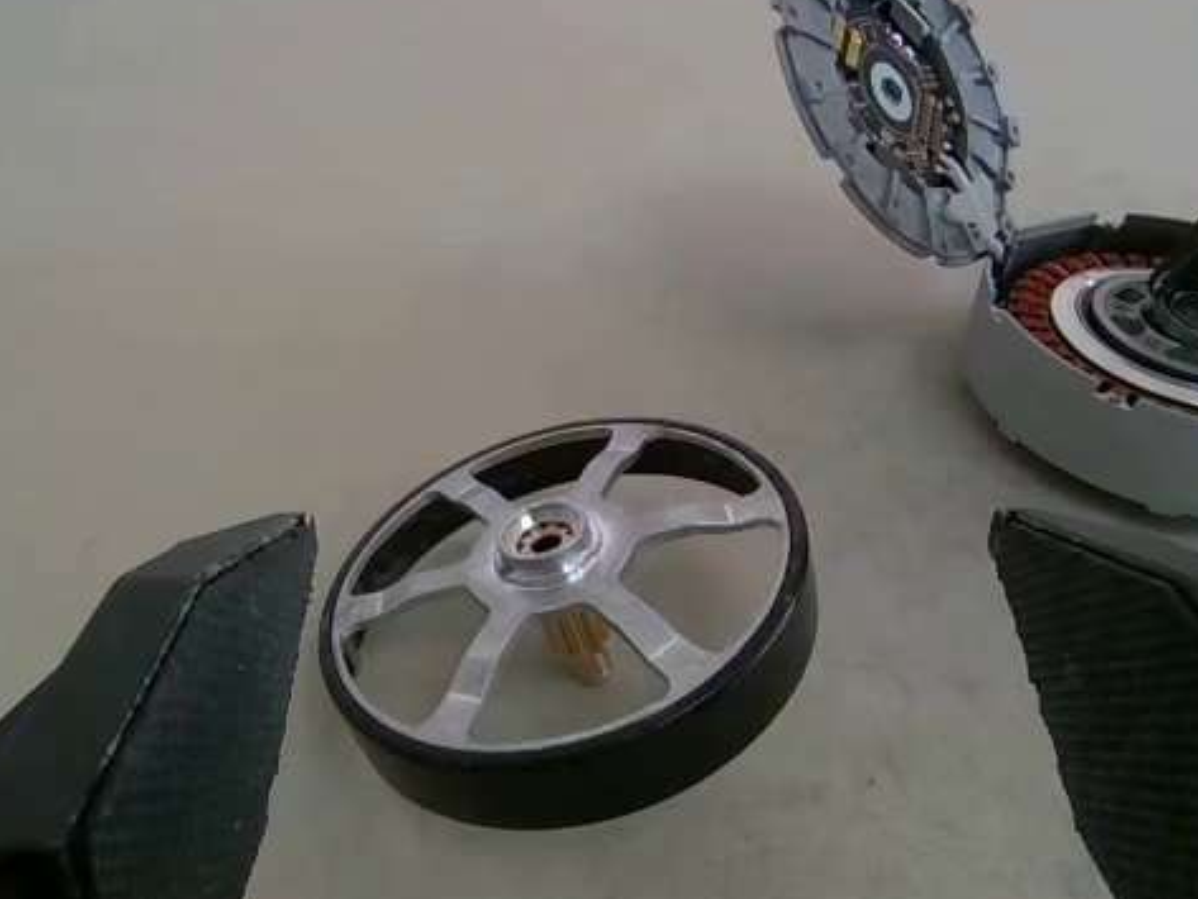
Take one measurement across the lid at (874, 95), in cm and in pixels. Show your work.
Physical size ≈ 3.9 cm
Opposite edges: (805, 124), (978, 52)
Size in pixels = √((978 − 805)² + (124 − 52)²) = 187 px
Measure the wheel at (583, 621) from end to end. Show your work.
Physical size ≈ 6.7 cm
Opposite edges: (337, 703), (810, 546)
Size in pixels = √((810 − 337)² + (703 − 546)²) = 498 px
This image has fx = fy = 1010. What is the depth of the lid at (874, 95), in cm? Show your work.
Distance = focal length × physical size / size in pixels = 1010 × 3.9 / 187 = 21.1 cm
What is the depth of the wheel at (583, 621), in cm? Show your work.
Distance = focal length × physical size / size in pixels = 1010 × 6.7 / 498 = 13.6 cm
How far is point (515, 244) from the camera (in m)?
0.259
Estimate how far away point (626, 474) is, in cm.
16.6
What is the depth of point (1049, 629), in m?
0.090
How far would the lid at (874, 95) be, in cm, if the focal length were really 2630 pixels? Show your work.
Distance = focal length × physical size / size in pixels = 2630 × 3.9 / 187 = 54.9 cm
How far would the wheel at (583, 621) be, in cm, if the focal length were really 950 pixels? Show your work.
Distance = focal length × physical size / size in pixels = 950 × 6.7 / 498 = 12.8 cm
